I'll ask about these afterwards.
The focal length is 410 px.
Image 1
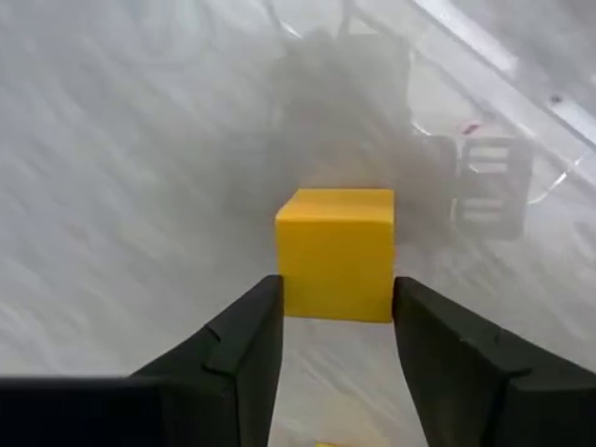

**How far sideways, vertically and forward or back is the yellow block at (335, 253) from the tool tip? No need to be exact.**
Roughly 2 millimeters to the left, 12 millimeters up and 2 millimeters back.

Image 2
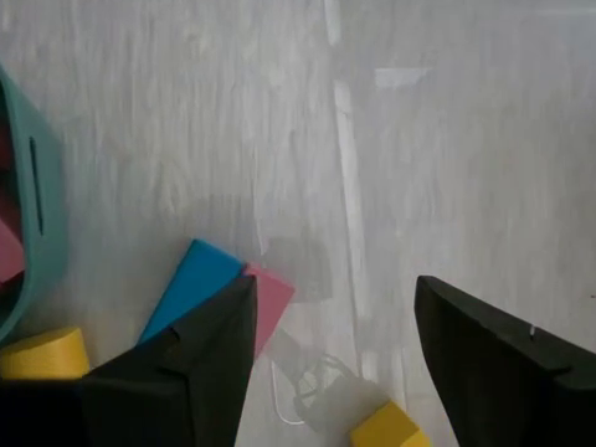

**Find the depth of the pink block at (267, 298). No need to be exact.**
Close to 186 millimeters.

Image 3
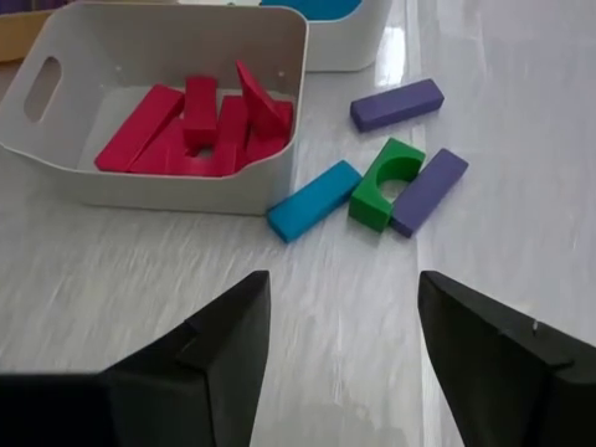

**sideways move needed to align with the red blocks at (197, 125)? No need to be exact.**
It's 92 millimeters to the left.

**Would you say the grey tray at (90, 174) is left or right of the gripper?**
Left, that's it.

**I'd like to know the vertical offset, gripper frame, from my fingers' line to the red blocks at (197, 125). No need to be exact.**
It's 17 millimeters up.

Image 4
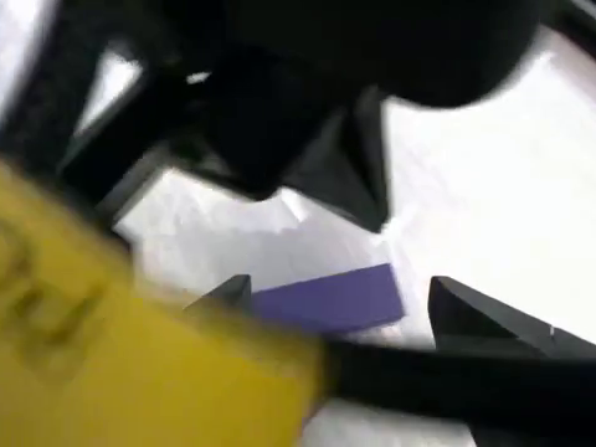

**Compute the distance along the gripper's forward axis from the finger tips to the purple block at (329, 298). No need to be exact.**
It's 71 millimeters.

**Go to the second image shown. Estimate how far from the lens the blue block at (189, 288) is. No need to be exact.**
The blue block at (189, 288) sits about 176 millimeters away.

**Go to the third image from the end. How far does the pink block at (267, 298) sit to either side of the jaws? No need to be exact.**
Best guess: 26 millimeters to the left.

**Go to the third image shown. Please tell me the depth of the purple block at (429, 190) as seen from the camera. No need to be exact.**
I'd estimate 300 millimeters.

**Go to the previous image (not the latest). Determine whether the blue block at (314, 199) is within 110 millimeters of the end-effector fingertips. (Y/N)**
N

